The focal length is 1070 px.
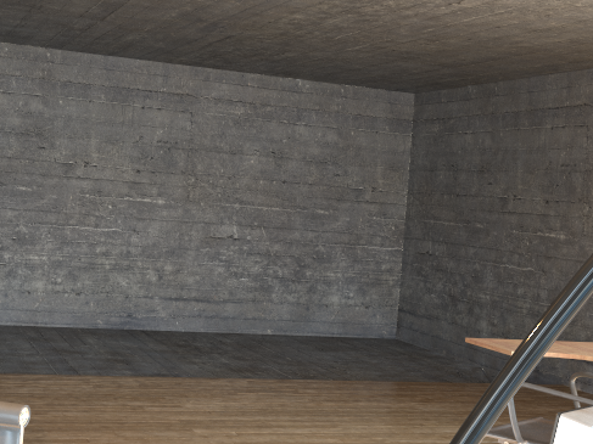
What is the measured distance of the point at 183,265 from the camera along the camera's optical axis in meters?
10.5

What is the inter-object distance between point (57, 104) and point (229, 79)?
67.2 inches

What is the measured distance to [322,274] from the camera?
1105 centimetres

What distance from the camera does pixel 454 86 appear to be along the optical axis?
10.4 m

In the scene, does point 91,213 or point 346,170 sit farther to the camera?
point 346,170

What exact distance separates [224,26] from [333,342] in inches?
156

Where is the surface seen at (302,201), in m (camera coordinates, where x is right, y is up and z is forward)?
(0.06, 0.21, 10.94)

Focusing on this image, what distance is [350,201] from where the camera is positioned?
1113cm

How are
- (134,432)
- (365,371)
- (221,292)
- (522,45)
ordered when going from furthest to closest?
1. (221,292)
2. (365,371)
3. (522,45)
4. (134,432)

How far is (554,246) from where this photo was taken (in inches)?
347

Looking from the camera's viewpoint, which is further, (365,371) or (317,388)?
(365,371)

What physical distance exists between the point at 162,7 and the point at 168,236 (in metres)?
3.61

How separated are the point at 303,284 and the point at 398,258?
1.10 meters

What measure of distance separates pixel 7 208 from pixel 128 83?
1.64 meters

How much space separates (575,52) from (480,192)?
7.93ft

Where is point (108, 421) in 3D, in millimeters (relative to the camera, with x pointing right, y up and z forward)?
(-1020, -1082, 5902)

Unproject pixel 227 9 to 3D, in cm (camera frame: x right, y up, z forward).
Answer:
(-46, 142, 709)

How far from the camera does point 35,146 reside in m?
9.97

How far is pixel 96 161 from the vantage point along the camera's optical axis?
10175mm

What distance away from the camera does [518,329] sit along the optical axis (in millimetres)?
9242

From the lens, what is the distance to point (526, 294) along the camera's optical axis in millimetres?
9151

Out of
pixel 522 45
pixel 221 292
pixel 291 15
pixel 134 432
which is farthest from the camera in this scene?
pixel 221 292

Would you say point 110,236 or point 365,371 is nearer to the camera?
point 365,371
